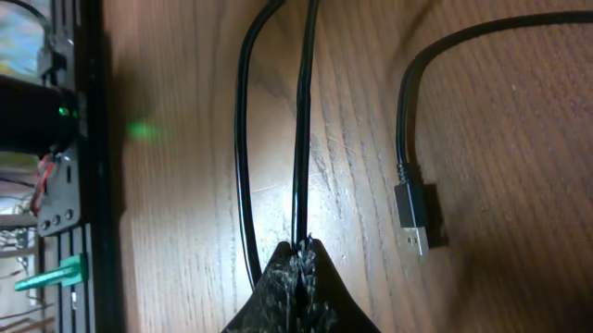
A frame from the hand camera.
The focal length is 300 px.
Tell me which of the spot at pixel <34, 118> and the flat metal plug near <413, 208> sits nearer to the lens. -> the flat metal plug near <413, 208>
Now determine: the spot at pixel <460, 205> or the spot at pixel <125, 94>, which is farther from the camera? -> the spot at pixel <125, 94>
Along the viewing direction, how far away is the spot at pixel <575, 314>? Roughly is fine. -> 5 inches
